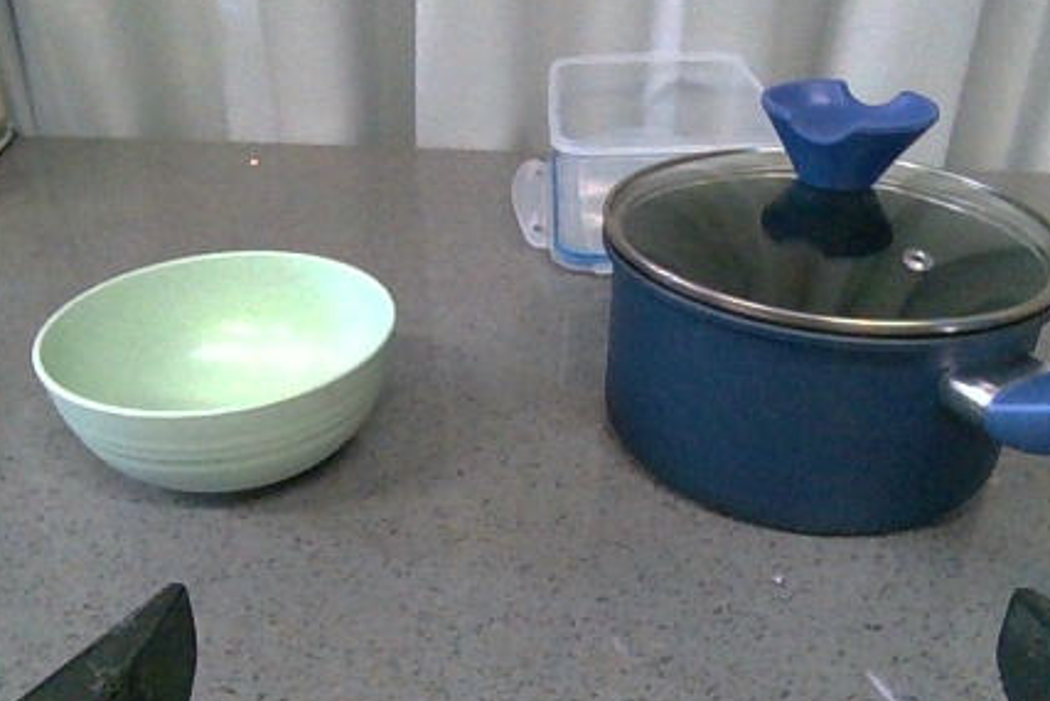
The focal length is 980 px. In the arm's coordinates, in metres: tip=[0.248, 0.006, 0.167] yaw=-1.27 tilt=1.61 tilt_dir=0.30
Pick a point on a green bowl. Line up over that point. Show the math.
Green bowl: pixel (212, 370)
Going straight down, the gripper lands: below the image
Offset right in the image ≈ -0.134 m
Offset up in the image ≈ 0.295 m
Image right, in the arm's axes = (cos(yaw), sin(yaw)) = (cos(-1.27), sin(-1.27)) = (0.296, -0.955)
Image up, in the arm's axes = (-sin(yaw), cos(yaw)) = (0.955, 0.296)
Move = offset right × image right + offset up × image up = -0.134 × (0.296, -0.955) + 0.295 × (0.955, 0.296) = (0.242, 0.215) m
New position = tip + move = (0.248, 0.006) + (0.242, 0.215) = (0.490, 0.221) m
Length of the move = √(0.242² + 0.215²) = 0.324 m
Lined up already (within 0.02 m)? 0.324 ≥ 0.02, so no
